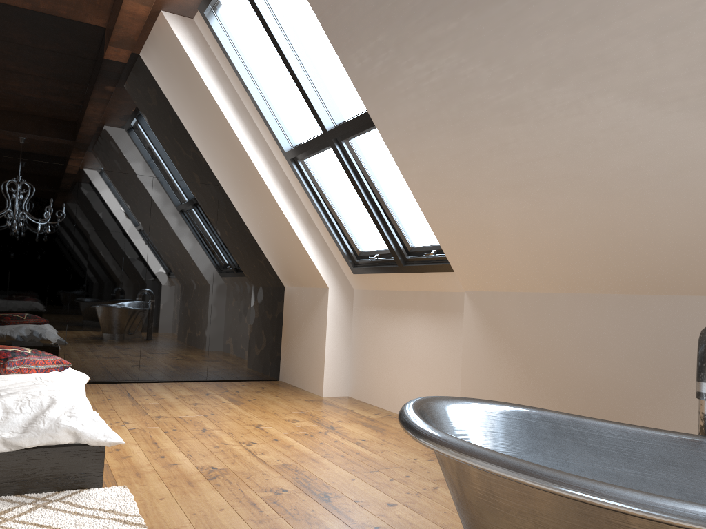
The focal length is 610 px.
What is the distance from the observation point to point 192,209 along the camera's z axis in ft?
20.2

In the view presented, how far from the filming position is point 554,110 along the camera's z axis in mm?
2556

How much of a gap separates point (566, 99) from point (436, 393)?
103 inches

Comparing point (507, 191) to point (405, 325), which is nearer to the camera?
point (507, 191)

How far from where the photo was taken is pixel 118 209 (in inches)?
230

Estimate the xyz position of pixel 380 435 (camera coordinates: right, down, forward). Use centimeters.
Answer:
(18, 116, 413)

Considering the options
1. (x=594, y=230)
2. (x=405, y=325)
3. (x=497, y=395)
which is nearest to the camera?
(x=594, y=230)

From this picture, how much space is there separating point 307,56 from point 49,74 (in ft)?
9.24

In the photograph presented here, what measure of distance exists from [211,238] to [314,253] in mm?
1287

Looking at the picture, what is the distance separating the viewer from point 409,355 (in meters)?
4.86

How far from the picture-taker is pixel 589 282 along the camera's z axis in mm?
2980

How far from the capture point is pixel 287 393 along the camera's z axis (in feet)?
18.6

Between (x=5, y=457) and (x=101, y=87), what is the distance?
4.17m

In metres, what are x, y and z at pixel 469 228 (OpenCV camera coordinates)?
(0.66, -0.21, 3.48)

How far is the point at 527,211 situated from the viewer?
3.03 meters

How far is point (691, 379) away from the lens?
8.32 ft

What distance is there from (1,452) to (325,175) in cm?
319

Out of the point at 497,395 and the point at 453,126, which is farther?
the point at 497,395

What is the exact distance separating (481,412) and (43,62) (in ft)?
17.4

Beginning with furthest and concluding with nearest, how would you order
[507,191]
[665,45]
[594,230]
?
1. [507,191]
2. [594,230]
3. [665,45]

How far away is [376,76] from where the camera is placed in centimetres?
333

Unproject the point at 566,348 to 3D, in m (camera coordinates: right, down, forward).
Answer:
(1.09, 0.43, 3.13)
